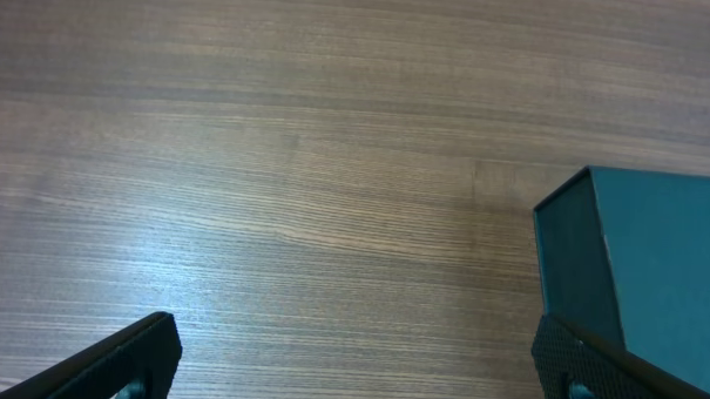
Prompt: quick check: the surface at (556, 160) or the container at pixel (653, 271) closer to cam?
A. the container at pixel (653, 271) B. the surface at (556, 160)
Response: A. the container at pixel (653, 271)

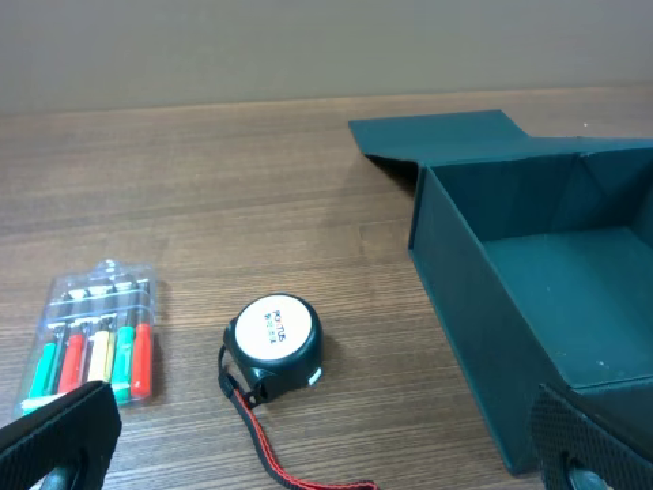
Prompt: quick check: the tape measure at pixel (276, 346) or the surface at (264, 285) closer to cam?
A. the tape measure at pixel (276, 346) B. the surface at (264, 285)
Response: A. the tape measure at pixel (276, 346)

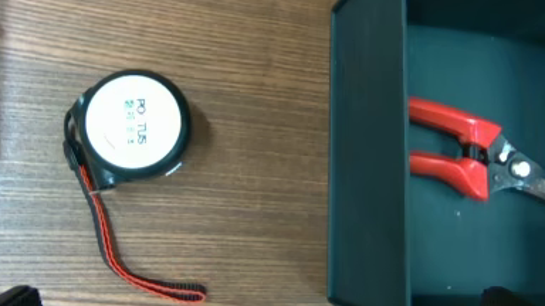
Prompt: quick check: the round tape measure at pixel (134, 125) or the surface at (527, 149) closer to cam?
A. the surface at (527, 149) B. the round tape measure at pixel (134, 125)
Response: B. the round tape measure at pixel (134, 125)

